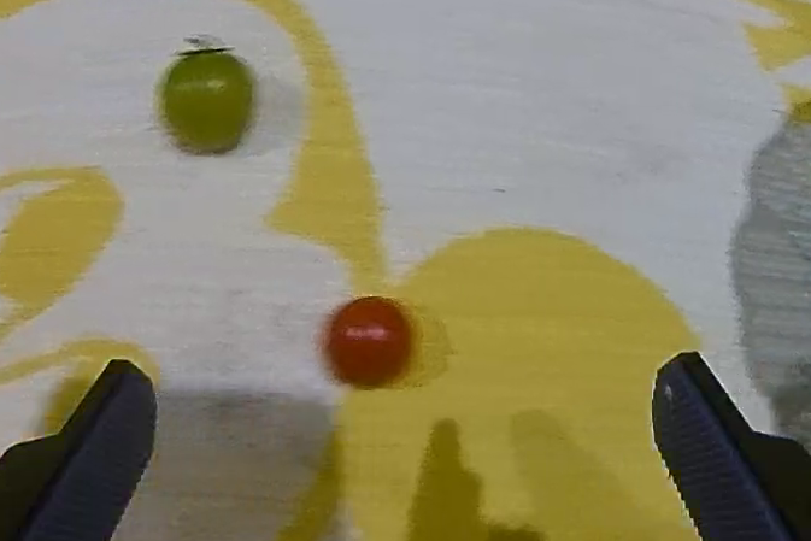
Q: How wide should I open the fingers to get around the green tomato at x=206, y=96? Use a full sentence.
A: To fit around the green tomato at x=206, y=96, the fingers should spread 0.033 meters.
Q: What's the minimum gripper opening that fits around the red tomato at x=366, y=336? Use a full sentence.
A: A grasp on the red tomato at x=366, y=336 requires a jaw opening of about 0.027 meters.
